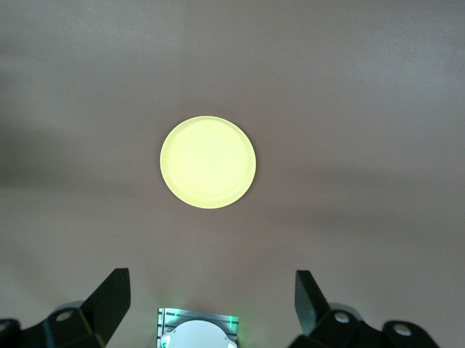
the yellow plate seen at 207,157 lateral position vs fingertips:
left by 3.8 centimeters
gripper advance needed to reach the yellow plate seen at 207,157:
40.0 centimeters
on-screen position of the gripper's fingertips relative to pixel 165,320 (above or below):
above
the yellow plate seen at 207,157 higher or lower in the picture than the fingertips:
higher
